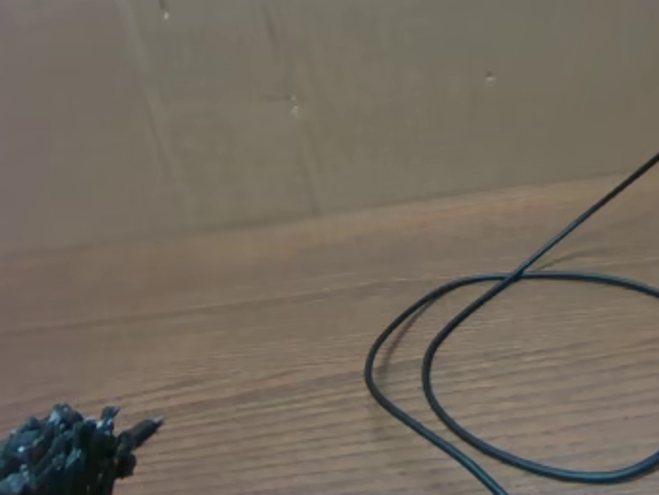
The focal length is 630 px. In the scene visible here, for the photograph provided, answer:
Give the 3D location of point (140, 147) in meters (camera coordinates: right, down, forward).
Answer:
(-0.194, -0.105, 0.681)

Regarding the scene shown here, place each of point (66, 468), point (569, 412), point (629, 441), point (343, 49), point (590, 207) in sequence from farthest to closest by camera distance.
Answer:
point (343, 49) > point (590, 207) > point (569, 412) > point (629, 441) > point (66, 468)

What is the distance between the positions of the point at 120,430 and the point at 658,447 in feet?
1.068

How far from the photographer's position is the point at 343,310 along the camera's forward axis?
491mm

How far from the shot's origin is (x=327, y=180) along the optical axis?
65.5 centimetres

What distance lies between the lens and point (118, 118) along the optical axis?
671mm

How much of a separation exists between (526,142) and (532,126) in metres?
0.016

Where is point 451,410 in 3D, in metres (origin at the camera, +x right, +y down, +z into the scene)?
(0.072, 0.095, 0.364)

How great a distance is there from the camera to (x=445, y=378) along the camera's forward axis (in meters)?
0.390

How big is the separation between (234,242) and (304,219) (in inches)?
2.94

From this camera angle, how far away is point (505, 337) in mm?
409

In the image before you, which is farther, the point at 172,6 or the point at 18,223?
the point at 18,223

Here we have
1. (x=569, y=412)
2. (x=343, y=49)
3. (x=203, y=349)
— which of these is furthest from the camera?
(x=343, y=49)

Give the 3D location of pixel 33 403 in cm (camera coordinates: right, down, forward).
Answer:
(-21.0, 11.1, 48.9)

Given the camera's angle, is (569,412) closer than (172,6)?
Yes

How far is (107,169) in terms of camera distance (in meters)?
0.701

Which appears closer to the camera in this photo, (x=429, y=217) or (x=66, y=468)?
(x=66, y=468)

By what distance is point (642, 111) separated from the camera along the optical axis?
0.556 meters

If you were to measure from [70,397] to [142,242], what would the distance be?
26.2cm

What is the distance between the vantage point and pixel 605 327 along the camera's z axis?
389mm

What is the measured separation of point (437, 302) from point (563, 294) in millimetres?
92

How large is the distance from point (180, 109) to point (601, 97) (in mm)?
416

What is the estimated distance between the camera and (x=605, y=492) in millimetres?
289
